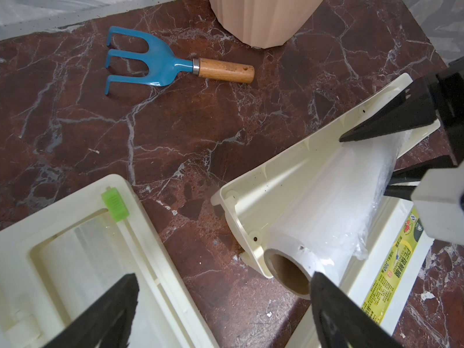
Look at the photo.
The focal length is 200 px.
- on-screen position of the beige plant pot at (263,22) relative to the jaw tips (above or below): above
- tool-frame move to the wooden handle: 0.013 m to the left / 0.086 m up / 0.230 m forward
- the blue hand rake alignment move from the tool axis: 0.073 m to the left / 0.089 m up
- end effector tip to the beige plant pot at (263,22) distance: 0.297 m
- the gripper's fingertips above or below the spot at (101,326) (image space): above
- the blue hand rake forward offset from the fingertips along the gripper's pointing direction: 0.214 m
